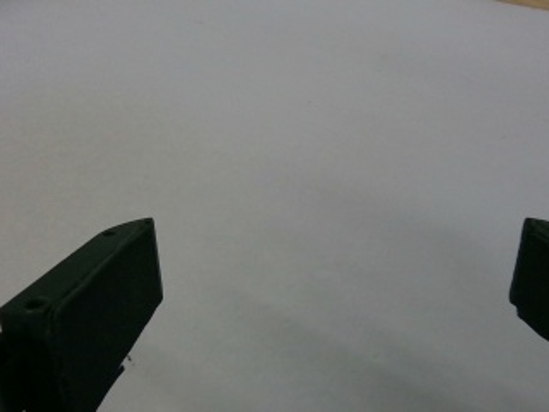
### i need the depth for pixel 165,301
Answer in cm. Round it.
Close to 14 cm.

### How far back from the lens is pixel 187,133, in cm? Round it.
Maybe 21 cm.

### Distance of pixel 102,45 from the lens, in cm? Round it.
Looks like 28 cm.

